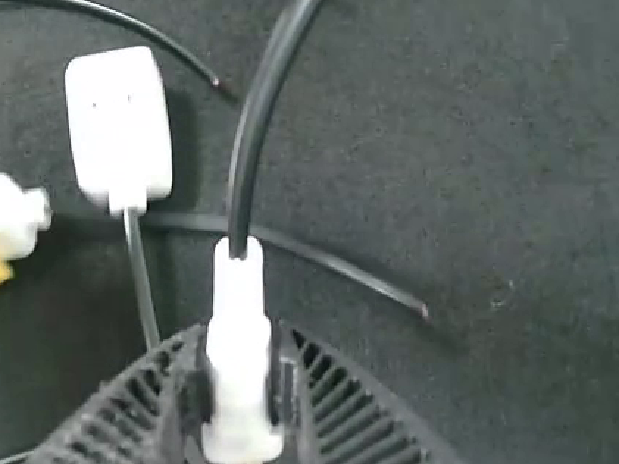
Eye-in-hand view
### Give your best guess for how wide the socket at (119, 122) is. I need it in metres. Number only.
0.032

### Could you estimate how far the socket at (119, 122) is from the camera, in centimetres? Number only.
21.6

